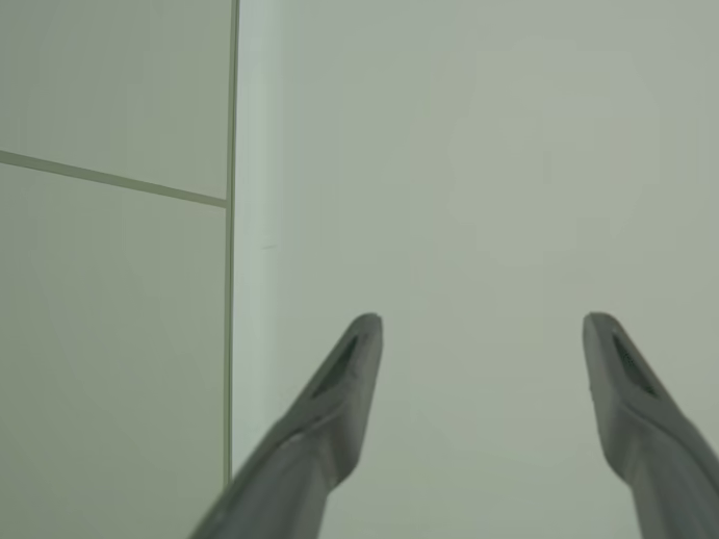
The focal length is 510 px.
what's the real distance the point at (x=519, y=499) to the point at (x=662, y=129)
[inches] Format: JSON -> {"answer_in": 19.2}
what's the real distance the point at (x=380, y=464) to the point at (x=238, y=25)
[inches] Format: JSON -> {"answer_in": 25.6}
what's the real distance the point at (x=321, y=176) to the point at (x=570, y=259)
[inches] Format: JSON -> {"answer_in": 13.8}
